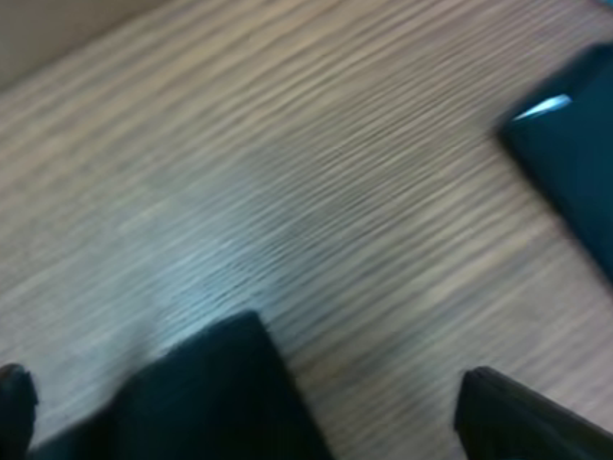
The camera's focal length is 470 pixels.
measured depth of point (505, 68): 7.9 inches.
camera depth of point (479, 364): 6.6 inches.
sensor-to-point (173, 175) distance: 7.1 inches.
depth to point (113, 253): 6.7 inches.
